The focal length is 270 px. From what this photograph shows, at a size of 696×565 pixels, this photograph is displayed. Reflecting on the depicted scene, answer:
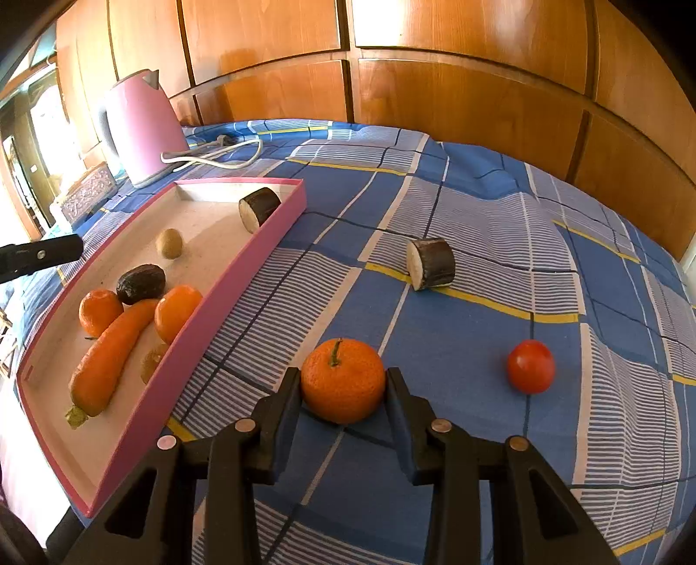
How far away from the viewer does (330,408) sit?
0.335 ft

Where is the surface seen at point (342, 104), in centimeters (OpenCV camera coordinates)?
(0.1, -33.6, 36.1)

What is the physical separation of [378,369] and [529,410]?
9.2cm

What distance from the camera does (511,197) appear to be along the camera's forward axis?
22.1 centimetres

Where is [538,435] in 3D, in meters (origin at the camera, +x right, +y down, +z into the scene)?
(0.104, 0.070, 0.100)

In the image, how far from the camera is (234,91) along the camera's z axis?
38.3cm

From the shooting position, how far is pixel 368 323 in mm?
157

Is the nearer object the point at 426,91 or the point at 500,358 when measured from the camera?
the point at 500,358

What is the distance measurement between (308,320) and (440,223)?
0.474ft

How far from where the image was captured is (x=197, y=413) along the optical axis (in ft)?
0.391

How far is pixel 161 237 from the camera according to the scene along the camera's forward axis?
0.195 m

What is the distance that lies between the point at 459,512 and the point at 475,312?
0.442 ft

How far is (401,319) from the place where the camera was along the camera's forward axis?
0.157m

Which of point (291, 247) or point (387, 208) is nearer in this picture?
point (291, 247)

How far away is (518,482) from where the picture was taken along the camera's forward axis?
4.8 centimetres

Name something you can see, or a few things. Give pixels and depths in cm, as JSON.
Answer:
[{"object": "tangerine", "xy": [342, 380], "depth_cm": 10.2}, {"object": "checked cloth", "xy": [479, 330], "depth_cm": 14.8}, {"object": "pink tray", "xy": [209, 322], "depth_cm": 14.3}]

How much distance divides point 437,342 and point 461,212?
0.148 metres

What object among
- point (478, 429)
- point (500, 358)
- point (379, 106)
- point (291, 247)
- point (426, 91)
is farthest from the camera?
point (379, 106)
